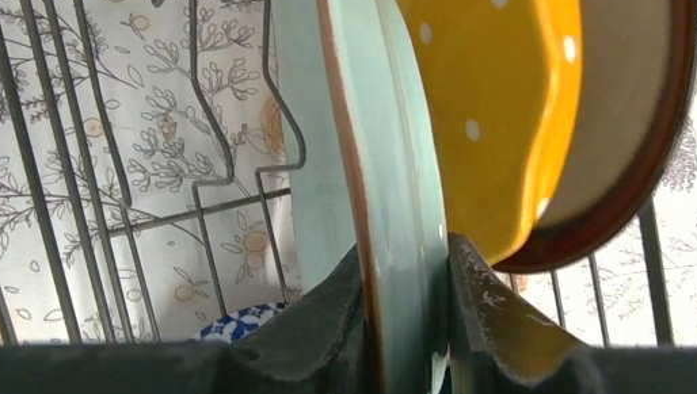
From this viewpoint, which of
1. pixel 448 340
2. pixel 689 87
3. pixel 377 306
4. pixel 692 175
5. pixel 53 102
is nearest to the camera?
pixel 377 306

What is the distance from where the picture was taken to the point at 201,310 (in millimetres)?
305

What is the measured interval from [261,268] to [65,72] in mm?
129

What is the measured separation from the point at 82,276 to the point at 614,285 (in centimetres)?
33.6

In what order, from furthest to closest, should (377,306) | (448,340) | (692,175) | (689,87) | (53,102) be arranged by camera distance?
(692,175) → (53,102) → (689,87) → (448,340) → (377,306)

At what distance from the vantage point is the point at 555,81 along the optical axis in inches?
5.60

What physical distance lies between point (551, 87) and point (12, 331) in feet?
0.822

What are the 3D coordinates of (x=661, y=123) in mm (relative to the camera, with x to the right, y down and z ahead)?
(97, -23, 168)

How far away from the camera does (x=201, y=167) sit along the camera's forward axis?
302mm

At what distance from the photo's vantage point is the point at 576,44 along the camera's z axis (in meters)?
0.146

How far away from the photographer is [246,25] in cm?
30.7

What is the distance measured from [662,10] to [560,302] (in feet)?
0.863

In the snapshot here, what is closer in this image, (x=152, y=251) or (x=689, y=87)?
(x=689, y=87)

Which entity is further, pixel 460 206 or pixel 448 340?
pixel 460 206

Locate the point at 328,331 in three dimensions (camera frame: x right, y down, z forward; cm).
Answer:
(-0.2, 1.9, 8.5)

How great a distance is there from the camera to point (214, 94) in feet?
0.994

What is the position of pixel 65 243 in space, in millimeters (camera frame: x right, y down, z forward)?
(-127, 20, 283)

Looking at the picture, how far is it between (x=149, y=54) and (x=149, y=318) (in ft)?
0.410

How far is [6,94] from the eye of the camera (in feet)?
0.896

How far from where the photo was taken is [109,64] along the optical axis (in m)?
0.286

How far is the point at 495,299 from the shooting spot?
0.095 metres

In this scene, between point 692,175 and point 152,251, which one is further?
point 692,175
